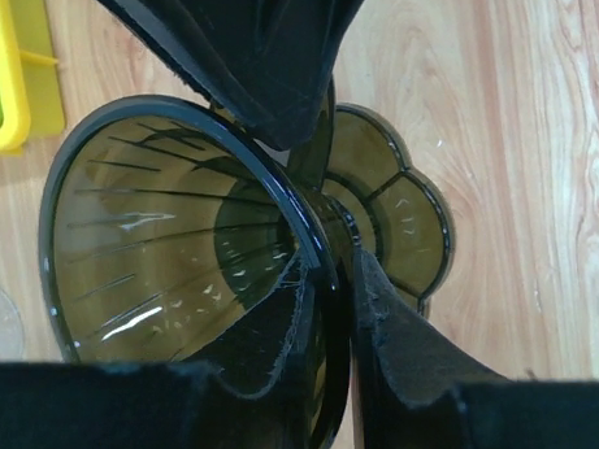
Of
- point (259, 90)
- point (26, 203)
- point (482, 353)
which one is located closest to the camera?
point (259, 90)

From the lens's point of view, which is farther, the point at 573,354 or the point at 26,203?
the point at 26,203

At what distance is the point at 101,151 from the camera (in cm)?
15.1

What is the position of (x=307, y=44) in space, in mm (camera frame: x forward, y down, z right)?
(108, -35, 2)

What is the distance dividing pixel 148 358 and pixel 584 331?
0.842 ft

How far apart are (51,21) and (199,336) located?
34.1 centimetres

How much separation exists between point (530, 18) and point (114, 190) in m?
0.27

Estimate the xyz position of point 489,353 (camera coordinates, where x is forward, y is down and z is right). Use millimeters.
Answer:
(340, 79, 116)

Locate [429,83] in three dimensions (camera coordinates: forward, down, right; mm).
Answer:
(338, -87, 80)

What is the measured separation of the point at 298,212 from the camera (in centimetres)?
12.4

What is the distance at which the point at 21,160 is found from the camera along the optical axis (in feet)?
1.45

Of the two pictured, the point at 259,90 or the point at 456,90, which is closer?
the point at 259,90

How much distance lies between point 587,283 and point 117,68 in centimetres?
34.6

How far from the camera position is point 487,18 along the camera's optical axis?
32.3 cm

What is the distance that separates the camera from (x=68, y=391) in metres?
0.03

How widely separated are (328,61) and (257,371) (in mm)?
69

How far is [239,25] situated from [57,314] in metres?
0.12

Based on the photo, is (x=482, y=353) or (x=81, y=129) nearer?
(x=81, y=129)

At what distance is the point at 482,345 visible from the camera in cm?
34.0

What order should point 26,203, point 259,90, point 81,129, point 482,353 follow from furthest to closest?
point 26,203, point 482,353, point 81,129, point 259,90

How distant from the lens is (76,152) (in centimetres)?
14.8

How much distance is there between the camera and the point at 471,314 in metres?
0.34

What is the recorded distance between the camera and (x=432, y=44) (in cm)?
33.5
